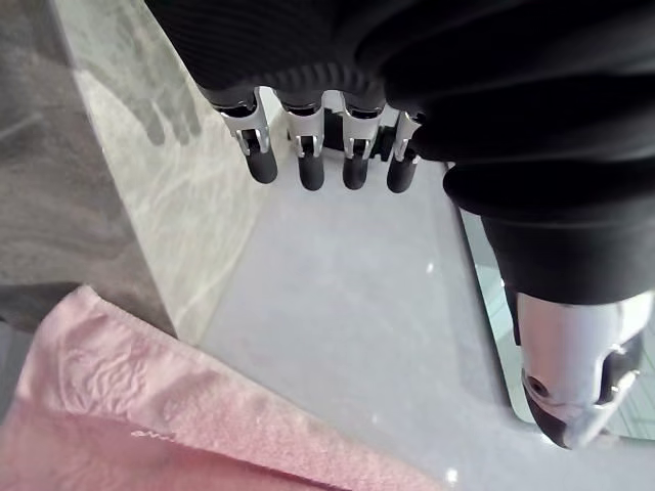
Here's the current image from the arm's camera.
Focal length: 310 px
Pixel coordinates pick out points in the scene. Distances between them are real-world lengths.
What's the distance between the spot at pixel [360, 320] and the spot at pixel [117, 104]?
42.2cm
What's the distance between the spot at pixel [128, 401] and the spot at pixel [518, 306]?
30.8cm
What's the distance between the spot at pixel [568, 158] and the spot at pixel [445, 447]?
45.3cm
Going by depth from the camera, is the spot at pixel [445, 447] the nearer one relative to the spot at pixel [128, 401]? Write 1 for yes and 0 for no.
0
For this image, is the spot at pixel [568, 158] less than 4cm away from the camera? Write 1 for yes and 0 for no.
0
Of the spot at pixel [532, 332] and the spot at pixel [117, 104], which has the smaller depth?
the spot at pixel [532, 332]
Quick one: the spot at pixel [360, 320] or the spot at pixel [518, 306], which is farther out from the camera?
the spot at pixel [360, 320]
